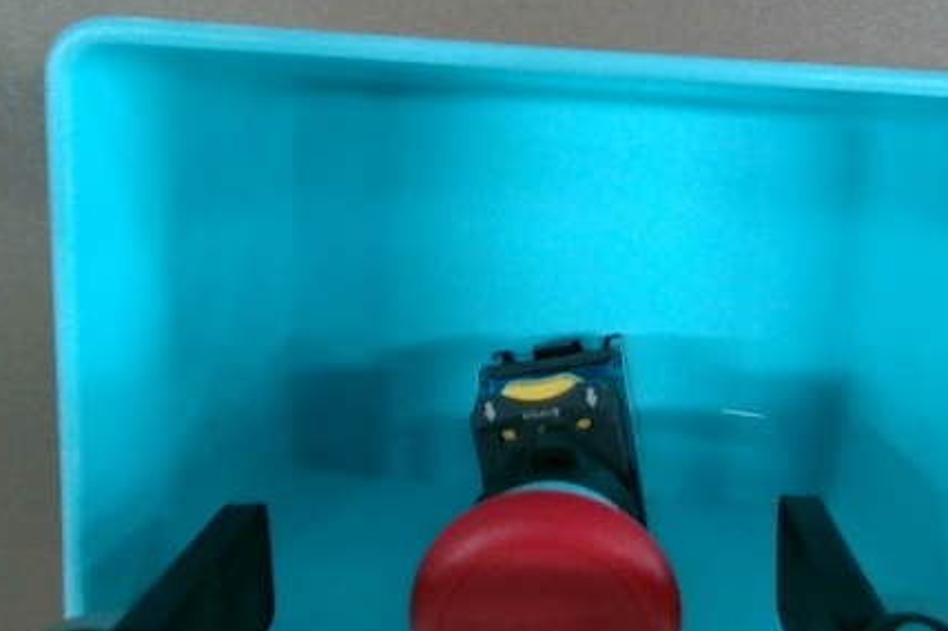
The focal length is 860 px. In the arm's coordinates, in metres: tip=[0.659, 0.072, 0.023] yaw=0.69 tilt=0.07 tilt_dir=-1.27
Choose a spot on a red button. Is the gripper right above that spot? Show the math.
Red button: pixel (548, 614)
Where the gripper would land: (528, 520)
Error right in the image ≈ 0.008 m
Error up in the image ≈ 0.013 m, ignoring height (the point only appears below the landing spot because of the viewpoint)
Image right, in the arm's axes = (cos(yaw), sin(yaw)) = (cos(0.69), sin(0.69)) = (0.771, 0.637)
Image up, in the arm's axes = (-sin(yaw), cos(yaw)) = (-0.637, 0.771)
Move = error right × image right + error up × image up = 0.008 × (0.771, 0.637) + 0.013 × (-0.637, 0.771) = (-0.002, 0.015) m
New position = tip + move = (0.659, 0.072) + (-0.002, 0.015) = (0.657, 0.087) m
Length of the move = √((-0.002)² + 0.015²) = 0.015 m
Lined up (within 0.02 m)? 0.015 < 0.02, so yes
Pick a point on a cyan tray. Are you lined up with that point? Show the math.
Cyan tray: pixel (534, 189)
Where the gripper would land: (528, 520)
Error right in the image ≈ 0.001 m
Error up in the image ≈ 0.059 m
Image right, in the arm's axes = (cos(yaw), sin(yaw)) = (cos(0.69), sin(0.69)) = (0.771, 0.637)
Image up, in the arm's axes = (-sin(yaw), cos(yaw)) = (-0.637, 0.771)
Move = error right × image right + error up × image up = 0.001 × (0.771, 0.637) + 0.059 × (-0.637, 0.771) = (-0.037, 0.046) m
New position = tip + move = (0.659, 0.072) + (-0.037, 0.046) = (0.622, 0.118) m
Length of the move = √((-0.037)² + 0.046²) = 0.059 m
Lined up (within 0.02 m)? 0.059 ≥ 0.02, so no
